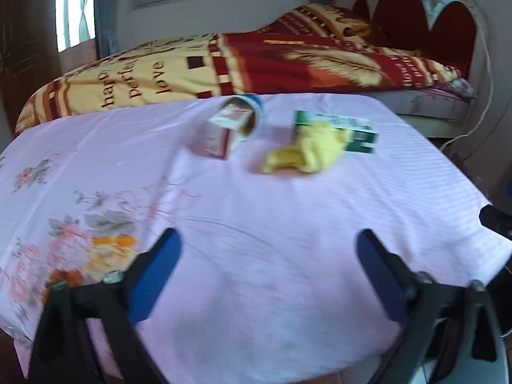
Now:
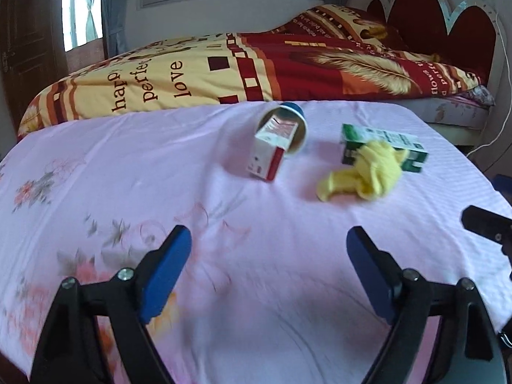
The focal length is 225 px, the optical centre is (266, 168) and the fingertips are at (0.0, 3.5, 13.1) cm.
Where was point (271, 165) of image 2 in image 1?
[223, 144]
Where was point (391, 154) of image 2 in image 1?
[329, 132]
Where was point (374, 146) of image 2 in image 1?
[313, 125]
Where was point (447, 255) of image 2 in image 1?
[387, 225]
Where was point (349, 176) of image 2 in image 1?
[291, 153]
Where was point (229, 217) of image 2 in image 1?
[187, 186]
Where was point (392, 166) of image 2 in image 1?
[330, 142]
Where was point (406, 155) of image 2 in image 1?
[348, 134]
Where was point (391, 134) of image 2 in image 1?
[341, 118]
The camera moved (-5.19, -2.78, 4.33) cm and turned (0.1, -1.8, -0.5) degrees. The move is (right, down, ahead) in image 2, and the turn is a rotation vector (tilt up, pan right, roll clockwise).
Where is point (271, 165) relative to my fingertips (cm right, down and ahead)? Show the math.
In image 1: (223, 144)
Lens distortion: small
Without the rotation = (223, 144) rotated by (-0.1, 1.8, 0.5) degrees = (231, 144)
Disparity in x = 231 - 271 = -40 px
Pixels from centre = 231 - 266 = -35 px
Depth = (focal length · move right - pixels from centre · move ahead) / disparity = (225 · (-5.19) - (-35) · 4.33) / (-40) = (-1167.75 - (-151.55)) / (-40) = -1016.2 / (-40) = 25.4 cm
Right of the camera = (x - centre x) · depth / focal length = (271 - 266) · 25.4 / 225 = 0.6 cm
Down from the camera = (y - centre y) · depth / focal length = (165 - 168) · 25.4 / 225 = -0.3 cm
From the fingertips = (right, down, depth) - fingertips = (0.6, -0.3, 25.4) - (0.0, 3.5, 13.1) = (0.6, -3.8, 12.3) cm
Is that point where the fingertips would close? no
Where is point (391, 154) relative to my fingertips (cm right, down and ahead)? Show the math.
In image 1: (329, 132)
Lens distortion: too large to triangulate
Depth ≈ 22.3 cm
Right of the camera ≈ 14.0 cm
Down from the camera ≈ -1.5 cm
From the fingertips = (right, down, depth) - fingertips = (14.0, -1.5, 22.3) - (0.0, 3.5, 13.1) = (14.0, -5.0, 9.2) cm
Is that point where the fingertips would close? no
